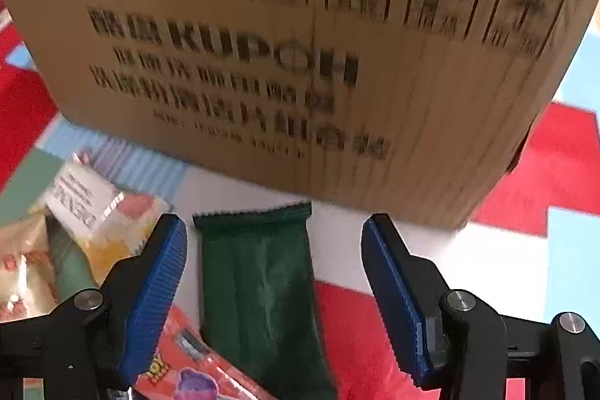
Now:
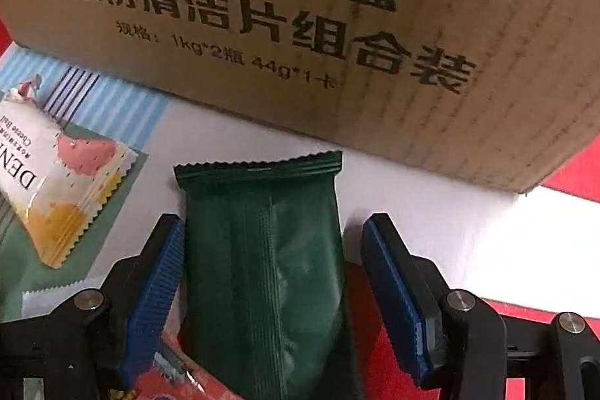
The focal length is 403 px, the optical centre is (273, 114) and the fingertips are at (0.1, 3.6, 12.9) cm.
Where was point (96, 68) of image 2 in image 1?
[133, 140]
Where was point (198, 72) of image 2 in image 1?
[211, 147]
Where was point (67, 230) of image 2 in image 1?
[115, 258]
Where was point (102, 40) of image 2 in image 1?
[139, 121]
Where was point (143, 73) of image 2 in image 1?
[171, 146]
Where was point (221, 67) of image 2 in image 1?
[228, 144]
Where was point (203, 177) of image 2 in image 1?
[213, 222]
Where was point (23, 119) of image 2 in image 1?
[84, 176]
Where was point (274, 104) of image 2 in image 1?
[265, 170]
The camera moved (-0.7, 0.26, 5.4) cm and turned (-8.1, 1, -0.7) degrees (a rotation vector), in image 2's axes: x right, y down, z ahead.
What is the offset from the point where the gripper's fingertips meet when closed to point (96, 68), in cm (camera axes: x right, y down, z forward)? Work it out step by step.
In image 1: (133, 140)
Lens distortion: too large to triangulate
Depth ~ 15.4 cm
Right of the camera ~ -7.3 cm
Down from the camera ~ -1.9 cm
From the fingertips = (right, down, depth) - fingertips = (-7.3, -1.9, 15.4) - (0.1, 3.6, 12.9) = (-7.4, -5.5, 2.5) cm
Between the fingers? no
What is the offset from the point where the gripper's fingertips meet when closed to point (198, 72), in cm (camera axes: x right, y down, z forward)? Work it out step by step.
In image 1: (211, 147)
Lens distortion: too large to triangulate
Depth ~ 12.8 cm
Right of the camera = (x - centre x) * depth / focal length = (198 - 273) * 12.8 / 403 = -2.4 cm
Down from the camera = (y - centre y) * depth / focal length = (72 - 114) * 12.8 / 403 = -1.3 cm
From the fingertips = (right, down, depth) - fingertips = (-2.4, -1.3, 12.8) - (0.1, 3.6, 12.9) = (-2.5, -4.9, -0.1) cm
Between the fingers? no
